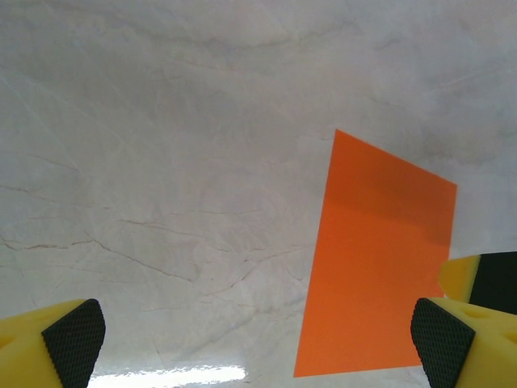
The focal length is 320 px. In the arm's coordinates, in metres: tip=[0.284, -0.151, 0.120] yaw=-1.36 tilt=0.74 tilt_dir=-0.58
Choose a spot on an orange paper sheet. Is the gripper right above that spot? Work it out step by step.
Orange paper sheet: at (383, 244)
Where the gripper would land: (156, 264)
Gap right in the image ≈ 0.198 m
Gap up in the image ≈ -0.002 m
Image right, in the arm's axes = (cos(yaw), sin(yaw)) = (cos(-1.36), sin(-1.36)) = (0.209, -0.978)
Image up, in the arm's axes = (-sin(yaw), cos(yaw)) = (0.978, 0.209)
Move = gap right × image right + gap up × image up = 0.198 × (0.209, -0.978) + (-0.002) × (0.978, 0.209) = (0.039, -0.194) m
Target = tip + move = (0.284, -0.151) + (0.039, -0.194) = (0.323, -0.345) m
Distance to move = √(0.039² + (-0.194)²) = 0.198 m
Lined up (within 0.02 m)? 0.198 ≥ 0.02, so no
